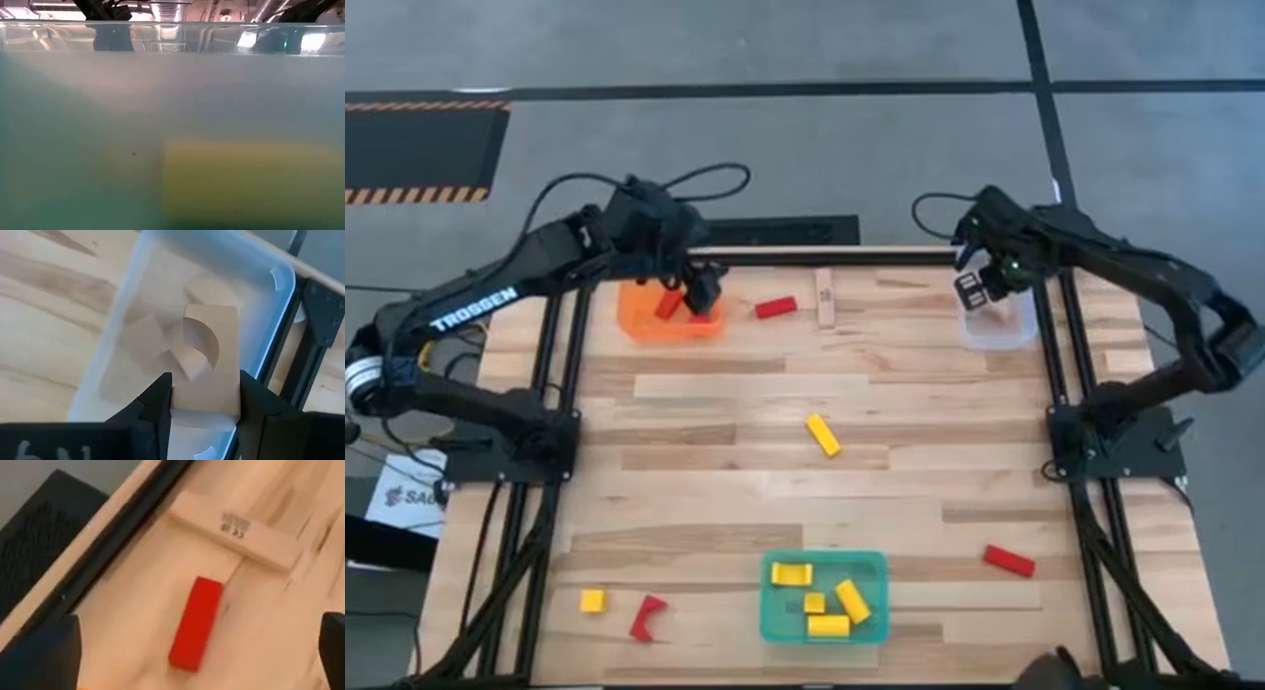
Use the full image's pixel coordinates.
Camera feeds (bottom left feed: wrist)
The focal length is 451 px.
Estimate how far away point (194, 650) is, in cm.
35.1
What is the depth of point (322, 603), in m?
0.377
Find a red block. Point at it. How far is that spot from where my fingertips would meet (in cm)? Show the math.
Where the fingertips would meet: at (200, 636), depth: about 11.0 cm
Red block: at (194, 622), depth: about 36.1 cm
Forward = object depth - fingertip depth = 36.1 - 11.0 = 25.1 cm
Right of the fingertips: about 1.9 cm
Down from the fingertips: about 3.3 cm
Total distance = sqrt(forward^2 + right^2 + down^2) = sqrt(25.1^2 + 1.9^2 + 3.3^2) = 25.4 cm
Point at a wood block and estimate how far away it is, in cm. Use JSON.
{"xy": [234, 534], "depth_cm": 39.9}
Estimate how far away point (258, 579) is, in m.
0.392
